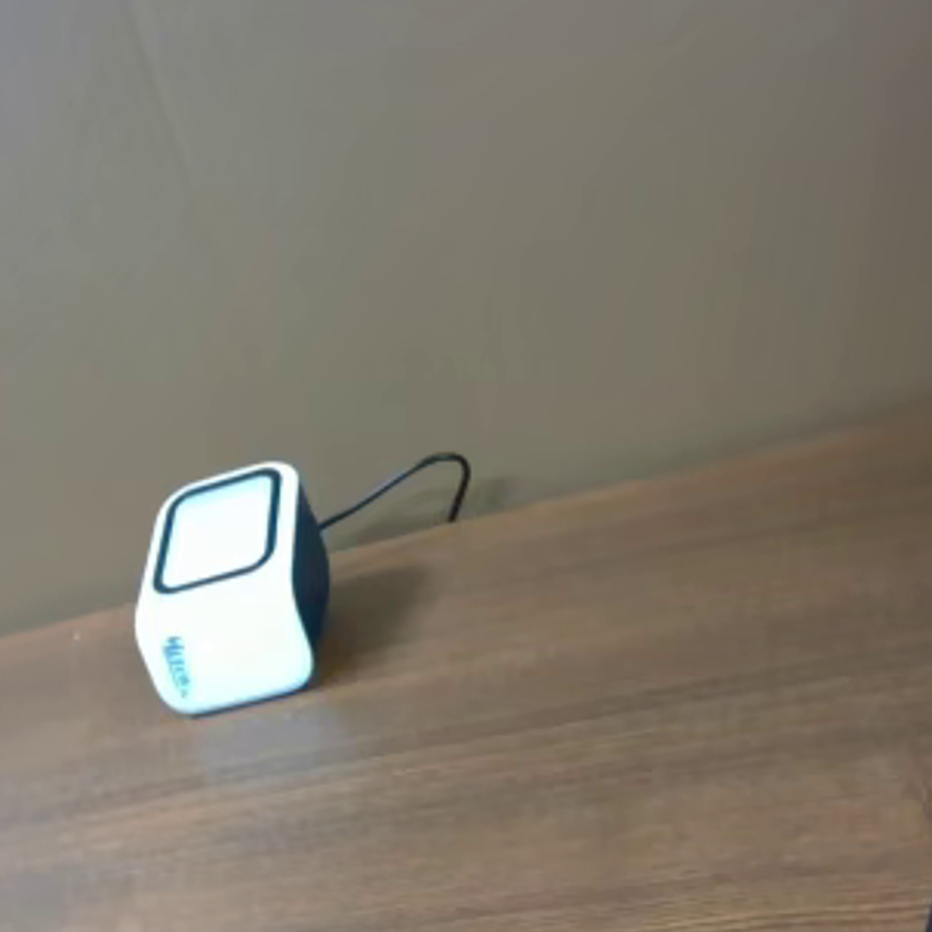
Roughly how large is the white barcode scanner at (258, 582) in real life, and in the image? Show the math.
Physical size: about 10.4 cm
Edge pixels: (136, 611), (328, 566)
Apparent size = sqrt((328 - 136)^2 + (611 - 566)^2) = 197 px
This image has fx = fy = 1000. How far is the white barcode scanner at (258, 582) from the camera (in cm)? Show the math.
Distance from the camera = focal length * physical size / apparent size = 1000 * 10.4 / 197 = 52.8 cm
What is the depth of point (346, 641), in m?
0.553
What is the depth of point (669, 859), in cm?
33.9
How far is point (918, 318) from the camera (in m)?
0.578
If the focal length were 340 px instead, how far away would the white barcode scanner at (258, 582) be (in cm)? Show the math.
Distance from the camera = focal length * physical size / apparent size = 340 * 10.4 / 197 = 17.9 cm
